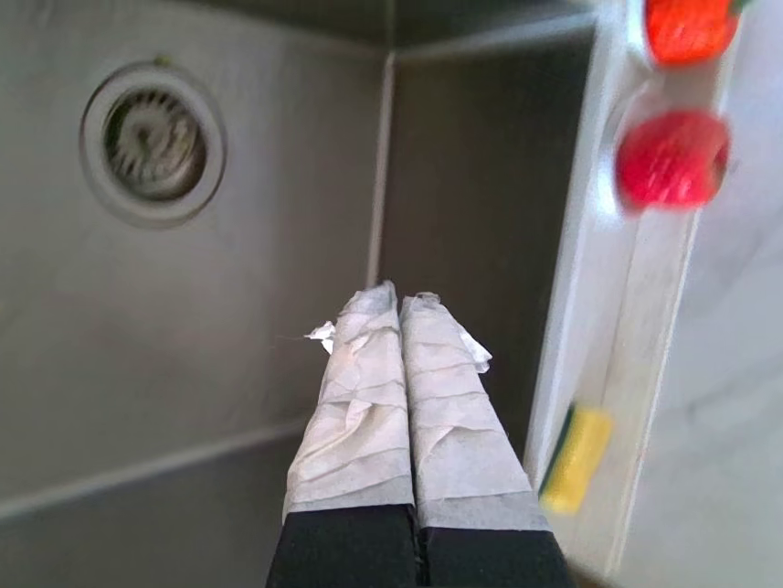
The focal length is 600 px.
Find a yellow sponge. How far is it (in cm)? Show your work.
Location: (576, 460)
Edges: (556, 514), (595, 407)
Apparent size = sqrt((595 - 556)**2 + (514 - 407)**2) = 114 px
Physical size ~ 10.8 cm
Distance from the camera = focal length * physical size / apparent size = 600 * 10.8 / 114 = 56.8 cm
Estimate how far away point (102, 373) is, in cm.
47.8
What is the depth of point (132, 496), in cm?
50.8
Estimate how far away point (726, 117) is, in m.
0.47
